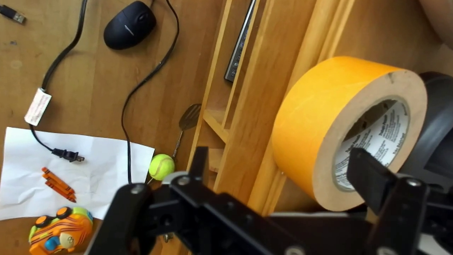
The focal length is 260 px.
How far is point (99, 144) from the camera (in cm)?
57.3
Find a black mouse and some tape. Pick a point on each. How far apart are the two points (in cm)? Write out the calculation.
Black mouse: pixel (129, 27), depth ≈ 48.1 cm
Tape: pixel (354, 103), depth ≈ 16.2 cm
Gap across the image ≈ 31.3 cm
Depth gap = 48.1 − 16.2 = 31.9 cm
Straight-line distance = √(gap across the image² + depth gap²) = √(31.3² + 31.9²) = 44.7 cm
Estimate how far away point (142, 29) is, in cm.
49.5
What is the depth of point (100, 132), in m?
0.567
